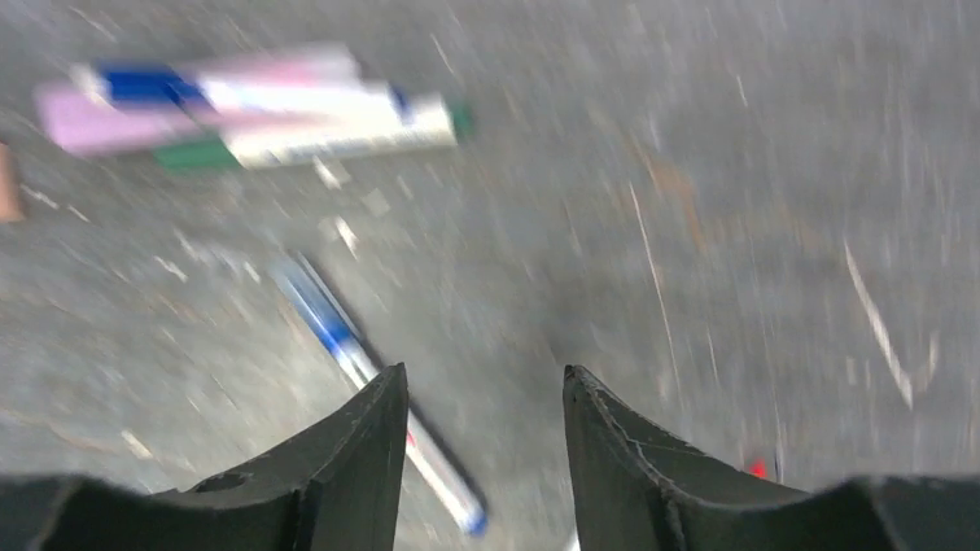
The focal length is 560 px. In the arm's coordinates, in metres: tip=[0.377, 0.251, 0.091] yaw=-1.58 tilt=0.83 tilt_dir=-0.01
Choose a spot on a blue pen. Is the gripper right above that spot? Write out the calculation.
Blue pen: pixel (302, 285)
Going straight down, the gripper lands at: (489, 342)
Error right in the picture: about -0.075 m
Error up in the picture: about 0.023 m
Picture right, in the arm's axes = (cos(yaw), sin(yaw)) = (cos(-1.58), sin(-1.58)) = (-0.009, -1.000)
Picture up, in the arm's axes = (-sin(yaw), cos(yaw)) = (1.000, -0.009)
Move = error right * picture right + error up * picture up = -0.075 * (-0.009, -1.000) + 0.023 * (1.000, -0.009) = (0.024, 0.075) m
New position = tip + move = (0.377, 0.251) + (0.024, 0.075) = (0.401, 0.326) m
Distance to move = sqrt(0.024^2 + 0.075^2) = 0.079 m
Lined up (within 0.02 m)? 0.079 >= 0.02, so no
